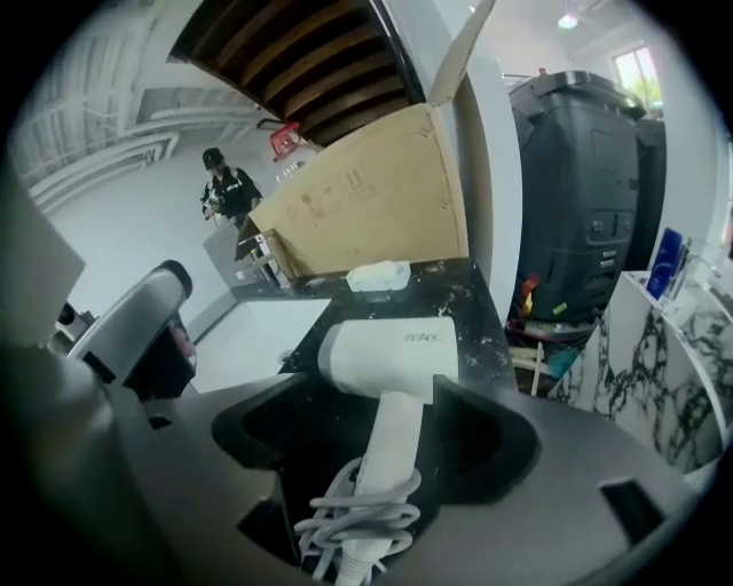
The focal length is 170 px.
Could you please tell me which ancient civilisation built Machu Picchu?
Machu Picchu was built by the Inca.
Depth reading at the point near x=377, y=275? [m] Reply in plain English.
I'd estimate 0.329 metres.
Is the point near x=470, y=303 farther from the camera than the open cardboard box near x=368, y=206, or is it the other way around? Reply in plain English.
The open cardboard box is further.
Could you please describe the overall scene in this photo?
A white hair dryer with its cord wrapped around the handle is in front of a dark speckled surface, seen through a round fisheye view. Behind it are a large cardboard box and a person in dark clothing and a cap, with the underside of some stairs above. Large dark bins and a white surface with black marbling are on the right.
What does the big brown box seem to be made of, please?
Cardboard.
